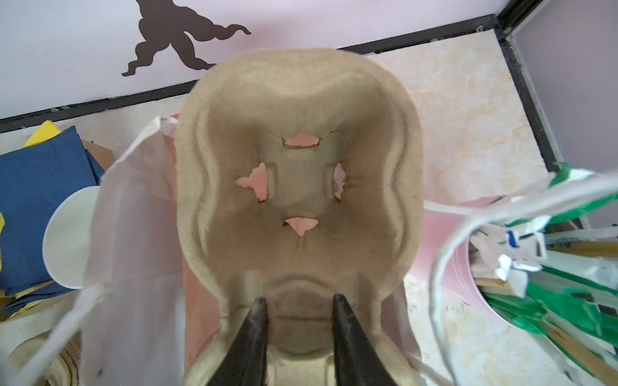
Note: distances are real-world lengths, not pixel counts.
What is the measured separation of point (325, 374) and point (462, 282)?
6.84 inches

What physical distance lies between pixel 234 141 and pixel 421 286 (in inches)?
13.70

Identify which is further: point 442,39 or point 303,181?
point 442,39

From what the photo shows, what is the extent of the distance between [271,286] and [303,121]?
0.078 meters

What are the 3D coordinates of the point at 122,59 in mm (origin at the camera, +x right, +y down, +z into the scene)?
(-316, -206, 386)

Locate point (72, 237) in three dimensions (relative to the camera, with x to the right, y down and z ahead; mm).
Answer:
(-236, 53, 224)

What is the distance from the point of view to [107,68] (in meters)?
0.396

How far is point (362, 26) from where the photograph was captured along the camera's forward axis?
1.329ft

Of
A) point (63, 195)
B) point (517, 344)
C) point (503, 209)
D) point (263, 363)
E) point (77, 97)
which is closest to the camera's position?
point (263, 363)

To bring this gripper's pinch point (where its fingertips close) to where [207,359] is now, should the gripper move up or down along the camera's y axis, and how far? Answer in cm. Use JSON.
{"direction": "down", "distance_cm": 1.8}

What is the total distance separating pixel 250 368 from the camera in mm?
65

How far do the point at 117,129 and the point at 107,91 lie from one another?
9.0 centimetres

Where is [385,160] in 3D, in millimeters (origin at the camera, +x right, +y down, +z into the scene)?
(38, -9, 97)

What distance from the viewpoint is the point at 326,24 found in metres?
0.393

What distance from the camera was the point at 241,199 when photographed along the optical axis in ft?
0.389

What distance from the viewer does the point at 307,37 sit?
0.407 m

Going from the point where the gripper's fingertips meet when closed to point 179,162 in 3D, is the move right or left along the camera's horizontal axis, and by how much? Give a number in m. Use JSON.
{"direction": "left", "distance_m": 0.053}

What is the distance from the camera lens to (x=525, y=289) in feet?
0.449

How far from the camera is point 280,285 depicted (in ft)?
0.307

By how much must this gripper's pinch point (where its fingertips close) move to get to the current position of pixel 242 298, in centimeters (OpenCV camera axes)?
(-2.4, -0.3, 0.1)

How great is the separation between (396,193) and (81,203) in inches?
11.49

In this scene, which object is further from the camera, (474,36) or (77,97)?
(77,97)

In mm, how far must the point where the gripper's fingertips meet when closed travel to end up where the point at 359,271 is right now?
31

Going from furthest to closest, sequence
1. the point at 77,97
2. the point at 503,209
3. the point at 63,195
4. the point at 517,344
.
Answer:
the point at 77,97 > the point at 63,195 > the point at 517,344 > the point at 503,209

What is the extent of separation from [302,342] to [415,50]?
474 mm

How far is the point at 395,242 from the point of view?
0.095 metres

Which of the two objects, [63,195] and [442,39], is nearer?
[63,195]
